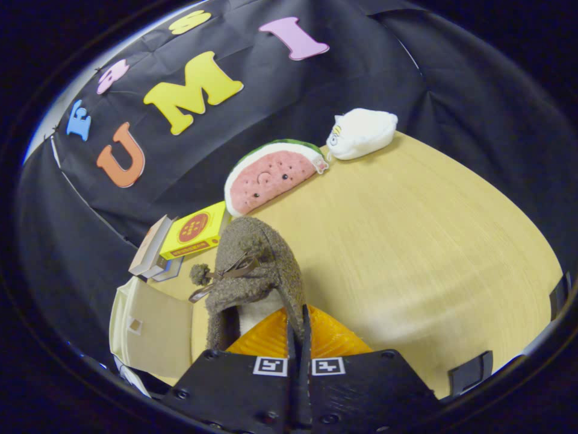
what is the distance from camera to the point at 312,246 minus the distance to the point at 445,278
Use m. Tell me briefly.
The range offset of the point at 312,246 beyond the point at 445,278 is 0.165 m.
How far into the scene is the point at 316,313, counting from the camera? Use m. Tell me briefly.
The camera is separated from the point at 316,313 by 0.125 m.
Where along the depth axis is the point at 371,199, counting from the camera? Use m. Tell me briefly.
The point at 371,199 is at a depth of 0.352 m.
